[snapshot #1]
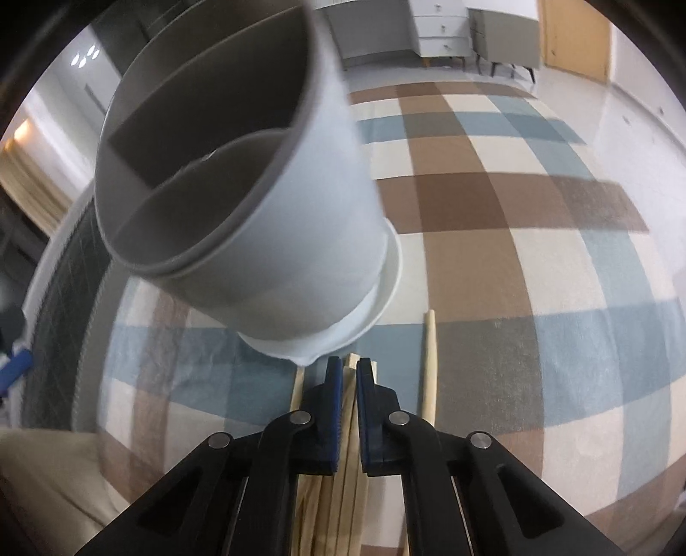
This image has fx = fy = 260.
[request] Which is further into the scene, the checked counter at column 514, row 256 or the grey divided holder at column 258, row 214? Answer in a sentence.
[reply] The checked counter is further.
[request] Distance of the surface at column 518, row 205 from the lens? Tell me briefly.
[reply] About 16.2 cm from the camera.
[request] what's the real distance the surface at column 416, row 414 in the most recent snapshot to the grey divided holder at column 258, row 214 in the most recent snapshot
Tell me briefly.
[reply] About 11.8 cm apart.
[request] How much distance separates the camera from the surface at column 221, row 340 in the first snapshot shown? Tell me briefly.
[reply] Looks like 17.6 cm.
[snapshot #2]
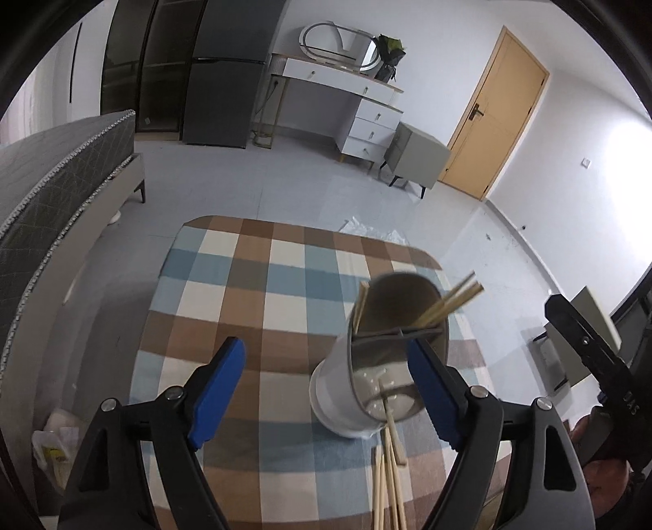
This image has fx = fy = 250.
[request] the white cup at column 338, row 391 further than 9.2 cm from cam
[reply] Yes.
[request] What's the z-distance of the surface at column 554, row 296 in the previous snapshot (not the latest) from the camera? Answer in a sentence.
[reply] It's roughly 12.8 cm from the lens.
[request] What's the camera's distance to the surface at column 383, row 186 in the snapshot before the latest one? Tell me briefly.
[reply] Maybe 20.3 cm.
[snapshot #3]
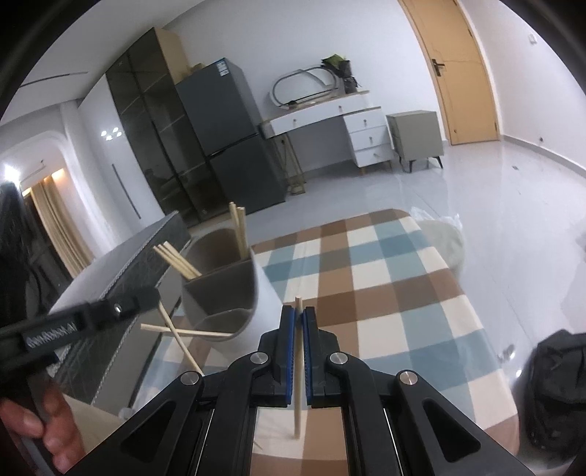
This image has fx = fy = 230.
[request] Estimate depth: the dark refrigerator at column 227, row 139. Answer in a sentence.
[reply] The camera is 161.2 cm from the dark refrigerator at column 227, row 139.
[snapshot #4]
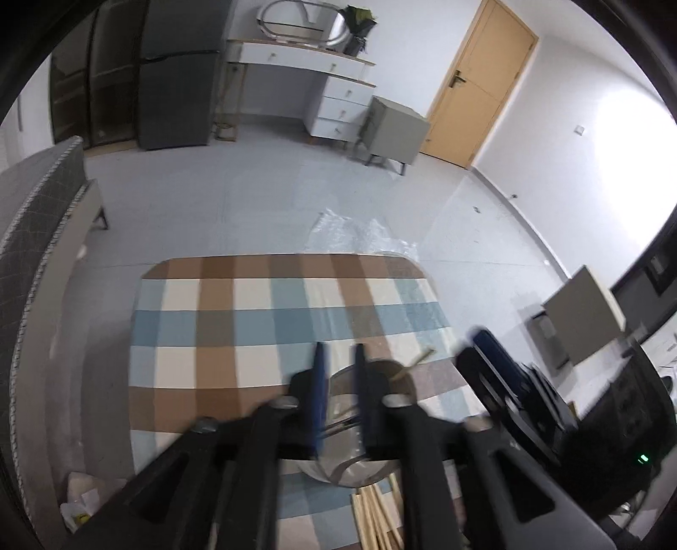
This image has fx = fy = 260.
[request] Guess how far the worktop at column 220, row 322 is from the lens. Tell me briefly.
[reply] Depth: 37.6 cm.
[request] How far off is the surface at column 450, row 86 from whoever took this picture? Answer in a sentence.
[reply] I'd say 177.1 cm.
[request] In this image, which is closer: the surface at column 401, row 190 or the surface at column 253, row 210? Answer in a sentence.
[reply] I'd say the surface at column 253, row 210.
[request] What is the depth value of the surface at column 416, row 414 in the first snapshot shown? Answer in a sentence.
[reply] That's 12.3 cm.
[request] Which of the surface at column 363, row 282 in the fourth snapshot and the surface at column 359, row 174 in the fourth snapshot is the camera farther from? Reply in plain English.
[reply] Farther: the surface at column 359, row 174 in the fourth snapshot
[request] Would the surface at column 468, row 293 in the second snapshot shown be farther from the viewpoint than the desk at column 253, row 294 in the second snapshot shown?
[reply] No.
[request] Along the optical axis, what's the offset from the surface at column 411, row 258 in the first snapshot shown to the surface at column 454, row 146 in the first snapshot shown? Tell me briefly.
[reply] About 4.3 cm further away.
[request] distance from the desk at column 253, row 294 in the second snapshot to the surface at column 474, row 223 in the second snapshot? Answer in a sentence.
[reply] It's about 224.4 cm.
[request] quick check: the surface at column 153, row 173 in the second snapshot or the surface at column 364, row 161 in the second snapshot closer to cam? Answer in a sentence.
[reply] That's the surface at column 153, row 173 in the second snapshot.
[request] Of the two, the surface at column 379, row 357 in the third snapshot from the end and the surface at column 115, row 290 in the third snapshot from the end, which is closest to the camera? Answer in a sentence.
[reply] That would be the surface at column 379, row 357 in the third snapshot from the end.
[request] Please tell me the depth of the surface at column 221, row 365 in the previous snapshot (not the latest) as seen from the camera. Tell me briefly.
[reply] About 31.7 cm from the camera.
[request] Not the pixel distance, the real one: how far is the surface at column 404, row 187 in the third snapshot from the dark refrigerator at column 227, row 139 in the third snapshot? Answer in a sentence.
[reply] My estimate is 142.1 cm.
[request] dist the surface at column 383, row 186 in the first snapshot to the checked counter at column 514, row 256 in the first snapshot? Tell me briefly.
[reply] Estimated: 11.7 cm.
